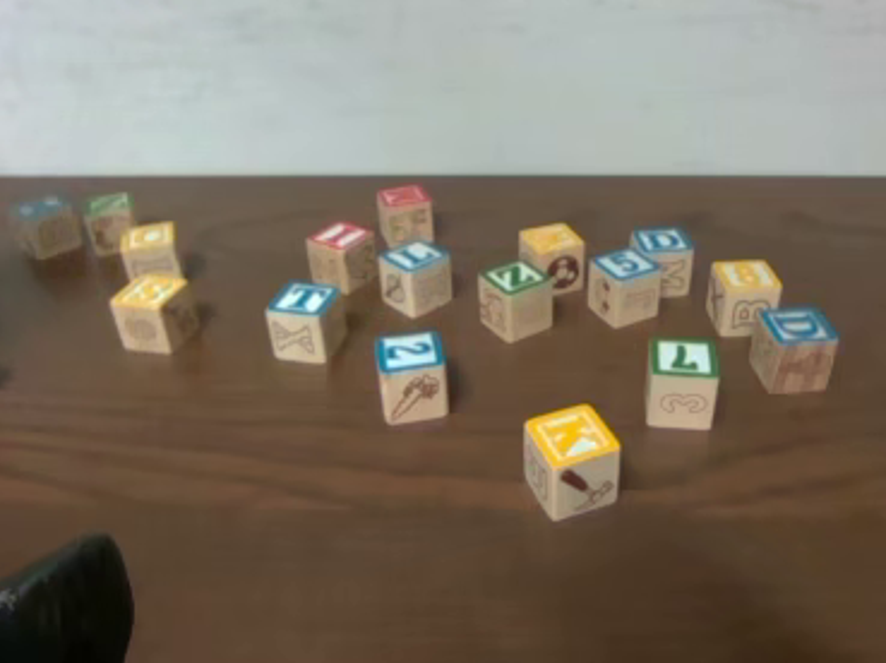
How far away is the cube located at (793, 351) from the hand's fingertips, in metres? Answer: 0.306 m
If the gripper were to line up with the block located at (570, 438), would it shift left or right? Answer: Right
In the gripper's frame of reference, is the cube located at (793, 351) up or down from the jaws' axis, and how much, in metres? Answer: Down 0.094 m
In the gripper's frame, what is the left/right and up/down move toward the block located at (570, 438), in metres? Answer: Right 0.022 m and down 0.100 m
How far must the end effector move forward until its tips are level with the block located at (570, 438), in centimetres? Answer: 19.2 cm
